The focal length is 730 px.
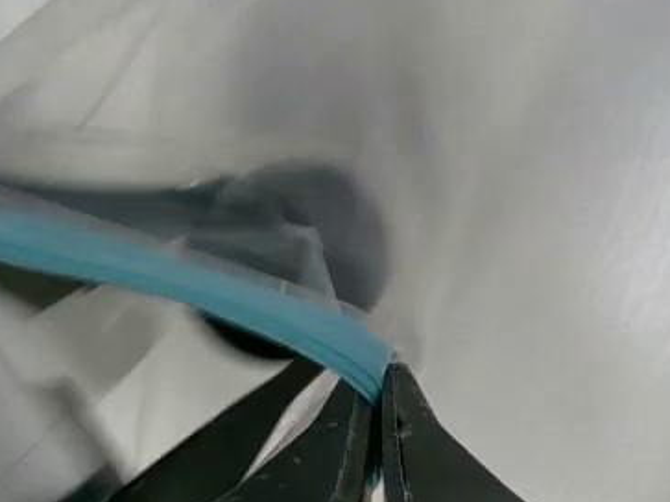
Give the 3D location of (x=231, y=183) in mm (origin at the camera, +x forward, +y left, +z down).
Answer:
(298, 41, -27)

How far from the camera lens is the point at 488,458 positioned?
0.308 m

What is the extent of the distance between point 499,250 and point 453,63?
73mm

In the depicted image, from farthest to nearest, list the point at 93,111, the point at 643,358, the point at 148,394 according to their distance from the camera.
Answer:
the point at 148,394 → the point at 93,111 → the point at 643,358

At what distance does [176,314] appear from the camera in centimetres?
32.5

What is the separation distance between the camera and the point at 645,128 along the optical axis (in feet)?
0.823

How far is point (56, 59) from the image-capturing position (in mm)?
302

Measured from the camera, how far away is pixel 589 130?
0.256 metres

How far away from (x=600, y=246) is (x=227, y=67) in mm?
158

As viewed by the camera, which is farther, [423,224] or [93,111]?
[93,111]

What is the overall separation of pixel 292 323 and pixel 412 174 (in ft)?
0.537

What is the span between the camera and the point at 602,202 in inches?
10.33

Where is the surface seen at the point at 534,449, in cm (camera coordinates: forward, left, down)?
(30.1, -8.5, 8.5)

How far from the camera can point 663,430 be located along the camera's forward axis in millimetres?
283

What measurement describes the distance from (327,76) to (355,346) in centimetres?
16.9

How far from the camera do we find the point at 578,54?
25.0 centimetres

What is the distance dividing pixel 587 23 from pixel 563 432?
163mm

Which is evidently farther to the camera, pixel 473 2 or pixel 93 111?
pixel 93 111

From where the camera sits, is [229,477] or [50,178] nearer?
[229,477]

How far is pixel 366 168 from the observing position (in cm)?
28.2

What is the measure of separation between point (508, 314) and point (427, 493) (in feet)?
0.696

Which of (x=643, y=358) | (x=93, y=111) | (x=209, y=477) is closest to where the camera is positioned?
(x=209, y=477)

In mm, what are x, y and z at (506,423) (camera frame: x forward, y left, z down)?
(300, -73, 73)
